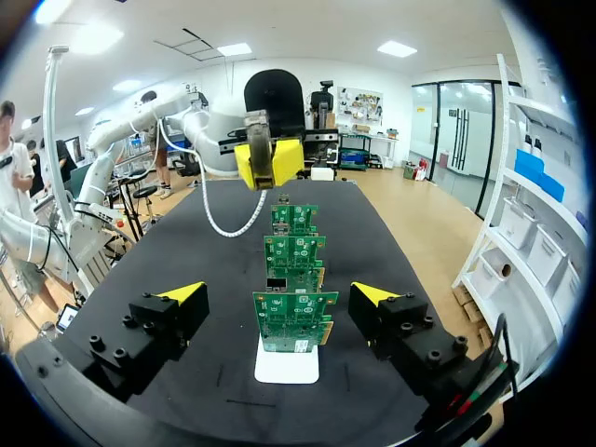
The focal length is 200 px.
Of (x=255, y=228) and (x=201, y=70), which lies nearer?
(x=255, y=228)

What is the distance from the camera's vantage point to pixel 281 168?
0.13 meters

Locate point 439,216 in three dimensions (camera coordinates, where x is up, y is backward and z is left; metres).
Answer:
(0.008, -2.027, -2.029)

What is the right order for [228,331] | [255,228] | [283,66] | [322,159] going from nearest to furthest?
[228,331] → [255,228] → [322,159] → [283,66]

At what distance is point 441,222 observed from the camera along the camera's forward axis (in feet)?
6.28

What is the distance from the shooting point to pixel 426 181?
3.34 metres

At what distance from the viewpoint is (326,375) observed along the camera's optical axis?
0.18 meters

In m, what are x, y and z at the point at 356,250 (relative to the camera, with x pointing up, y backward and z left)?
(-0.073, -0.411, -0.155)

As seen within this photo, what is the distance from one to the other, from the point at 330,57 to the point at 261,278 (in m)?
4.62

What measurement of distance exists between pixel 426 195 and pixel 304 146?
3.40 meters

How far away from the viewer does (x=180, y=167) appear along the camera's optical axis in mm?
2434

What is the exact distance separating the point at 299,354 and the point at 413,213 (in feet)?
8.16

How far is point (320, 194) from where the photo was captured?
687mm

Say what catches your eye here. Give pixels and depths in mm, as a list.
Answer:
- cards [293,318]: 155 mm

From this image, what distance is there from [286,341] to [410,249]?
5.818 feet

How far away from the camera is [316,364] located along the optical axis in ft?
0.65

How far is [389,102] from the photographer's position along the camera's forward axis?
345.9 cm

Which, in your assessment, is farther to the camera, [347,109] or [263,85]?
[347,109]
